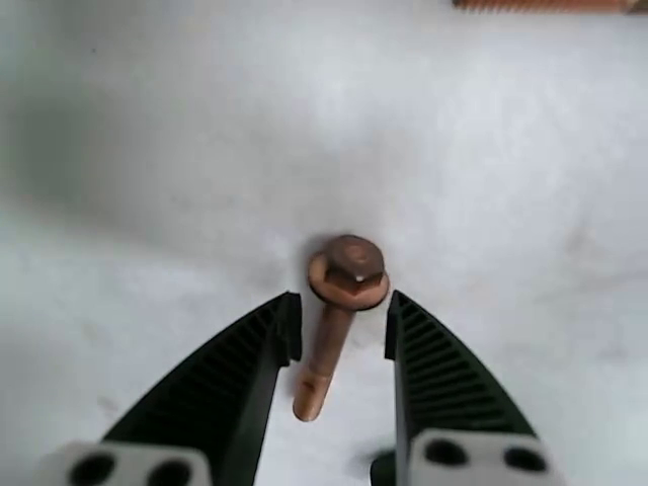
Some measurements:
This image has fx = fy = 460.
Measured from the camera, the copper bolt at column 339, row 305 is 12 cm away.
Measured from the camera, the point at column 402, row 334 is 11 cm away.
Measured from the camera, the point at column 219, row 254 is 13 cm away.
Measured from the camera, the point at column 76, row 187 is 12 cm away.
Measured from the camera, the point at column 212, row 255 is 13 cm away.
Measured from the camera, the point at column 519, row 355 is 15 cm away.
